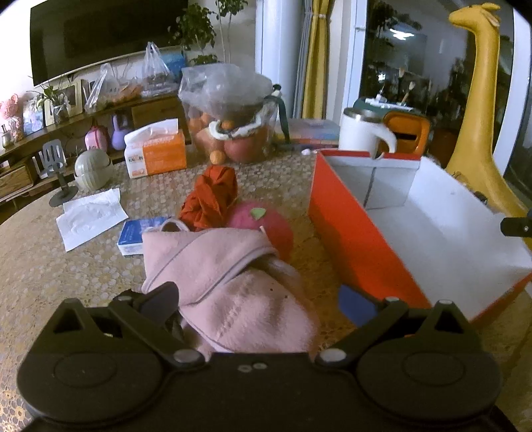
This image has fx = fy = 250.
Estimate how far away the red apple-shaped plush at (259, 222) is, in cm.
27.8
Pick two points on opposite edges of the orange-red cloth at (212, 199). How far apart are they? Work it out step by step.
True span ≈ 4.3 cm
Edge pixels: (192, 191), (228, 206)
Span in the image = √((228 - 192)² + (206 - 191)²) = 39 px
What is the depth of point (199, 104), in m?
0.420
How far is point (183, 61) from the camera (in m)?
1.469
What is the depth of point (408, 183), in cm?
38.2
